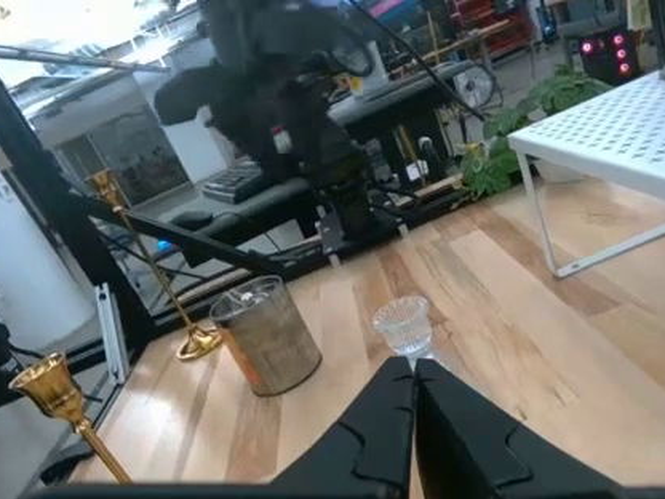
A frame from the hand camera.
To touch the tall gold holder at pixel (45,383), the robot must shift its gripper 8 inches left, 4 inches down and 6 inches forward.
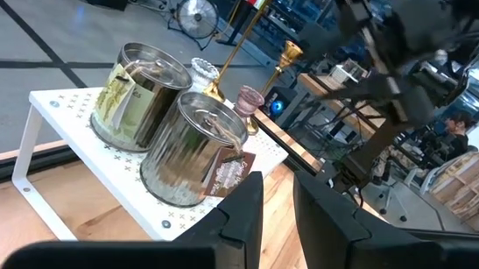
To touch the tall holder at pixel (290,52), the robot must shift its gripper 2 inches right, 1 inch up and 14 inches forward.
